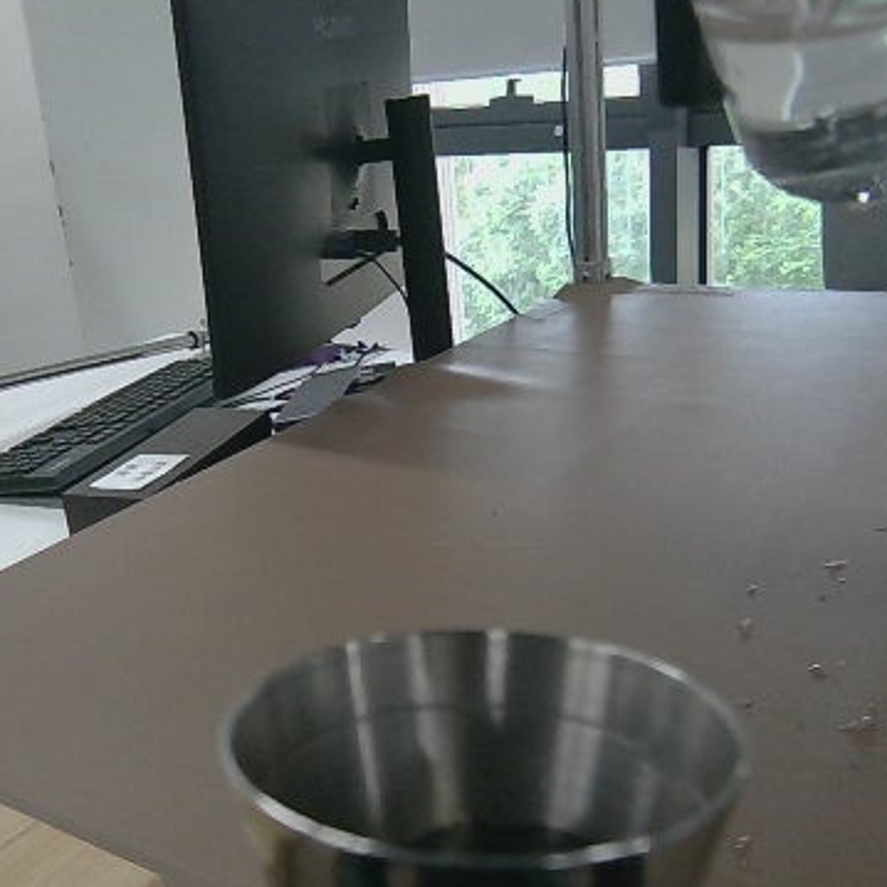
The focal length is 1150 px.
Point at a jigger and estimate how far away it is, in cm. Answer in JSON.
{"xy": [483, 823], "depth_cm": 12.4}
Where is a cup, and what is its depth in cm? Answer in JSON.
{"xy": [856, 23], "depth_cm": 16.6}
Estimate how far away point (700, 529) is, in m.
0.662
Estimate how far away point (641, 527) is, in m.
0.674
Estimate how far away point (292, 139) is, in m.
0.968
